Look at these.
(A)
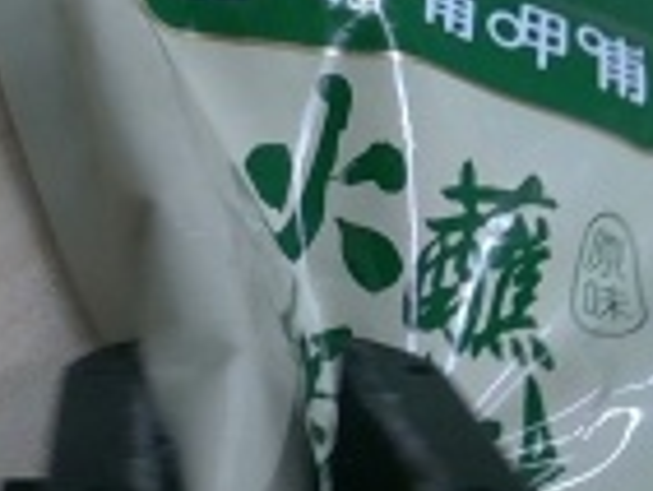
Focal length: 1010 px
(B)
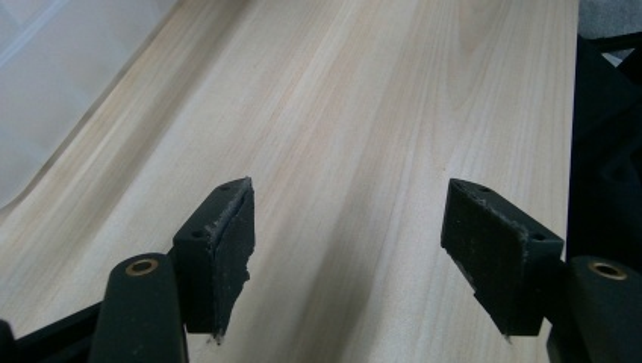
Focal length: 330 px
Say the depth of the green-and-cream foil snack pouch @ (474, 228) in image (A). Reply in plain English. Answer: 0.106 m from the camera.
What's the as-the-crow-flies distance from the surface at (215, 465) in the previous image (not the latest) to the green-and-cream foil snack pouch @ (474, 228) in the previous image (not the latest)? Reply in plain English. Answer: That's roughly 0.039 m.
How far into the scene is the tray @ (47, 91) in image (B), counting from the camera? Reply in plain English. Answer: About 0.108 m.
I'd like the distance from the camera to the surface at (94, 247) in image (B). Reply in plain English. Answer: 0.122 m or so.
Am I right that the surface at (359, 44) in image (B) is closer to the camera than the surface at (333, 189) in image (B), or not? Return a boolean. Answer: false
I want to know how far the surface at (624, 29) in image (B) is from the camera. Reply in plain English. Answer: Looks like 1.246 m.
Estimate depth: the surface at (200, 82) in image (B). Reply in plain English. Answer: About 0.154 m from the camera.
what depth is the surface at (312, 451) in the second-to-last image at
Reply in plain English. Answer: 0.092 m from the camera.
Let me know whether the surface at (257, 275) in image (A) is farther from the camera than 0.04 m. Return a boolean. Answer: true
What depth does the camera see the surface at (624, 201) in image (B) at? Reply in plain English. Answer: Somewhere near 0.221 m.
